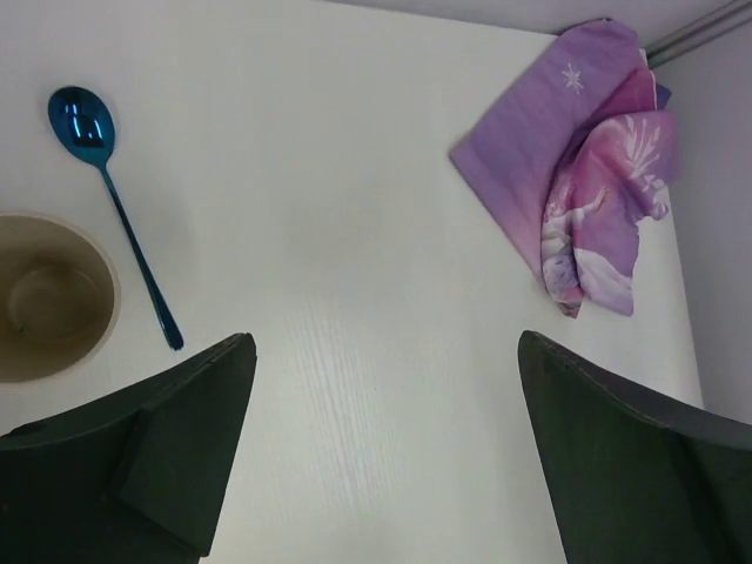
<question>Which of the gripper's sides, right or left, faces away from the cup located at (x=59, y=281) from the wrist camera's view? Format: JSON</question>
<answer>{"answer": "right"}</answer>
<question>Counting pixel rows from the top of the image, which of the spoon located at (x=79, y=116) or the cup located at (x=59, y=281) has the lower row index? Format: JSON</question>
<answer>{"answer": "the spoon"}</answer>
